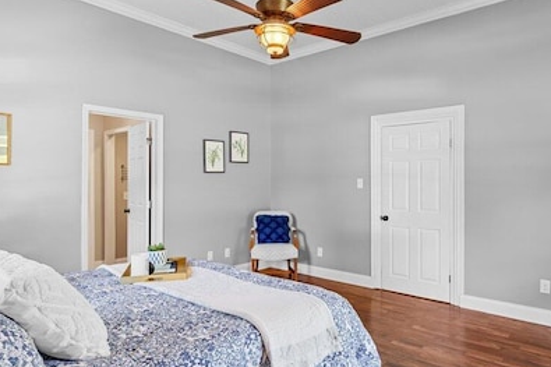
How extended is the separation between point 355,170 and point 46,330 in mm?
3950

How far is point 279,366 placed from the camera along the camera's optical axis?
165 centimetres

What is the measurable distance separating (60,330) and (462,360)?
265cm

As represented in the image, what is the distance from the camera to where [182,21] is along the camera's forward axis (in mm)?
4422

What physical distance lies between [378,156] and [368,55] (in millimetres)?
1215

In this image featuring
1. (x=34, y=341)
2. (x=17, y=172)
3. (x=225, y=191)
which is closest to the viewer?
(x=34, y=341)

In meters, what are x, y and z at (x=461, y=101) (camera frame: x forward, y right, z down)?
(3.93, 1.88, -0.83)

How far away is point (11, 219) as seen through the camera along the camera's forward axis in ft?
11.2

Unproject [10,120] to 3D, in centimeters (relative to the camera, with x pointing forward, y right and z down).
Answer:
(339, -218, -52)

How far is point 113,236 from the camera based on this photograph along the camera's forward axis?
621 cm

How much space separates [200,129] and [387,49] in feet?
7.83

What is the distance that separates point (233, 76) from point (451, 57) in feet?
8.68

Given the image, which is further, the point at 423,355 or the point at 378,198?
the point at 378,198

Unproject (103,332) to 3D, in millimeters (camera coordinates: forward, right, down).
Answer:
(1494, -626, 547)

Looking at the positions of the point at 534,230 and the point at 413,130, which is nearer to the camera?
the point at 534,230

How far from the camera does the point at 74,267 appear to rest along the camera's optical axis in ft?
12.4

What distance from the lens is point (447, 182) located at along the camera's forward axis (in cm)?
403

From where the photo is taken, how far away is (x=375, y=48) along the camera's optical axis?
4583 mm

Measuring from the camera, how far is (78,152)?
12.5ft

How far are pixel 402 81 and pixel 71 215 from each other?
3.65 meters

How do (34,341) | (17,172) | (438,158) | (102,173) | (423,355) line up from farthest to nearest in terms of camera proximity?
(102,173) → (438,158) → (17,172) → (423,355) → (34,341)

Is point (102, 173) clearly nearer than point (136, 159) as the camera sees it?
No

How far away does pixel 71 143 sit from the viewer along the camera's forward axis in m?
3.76
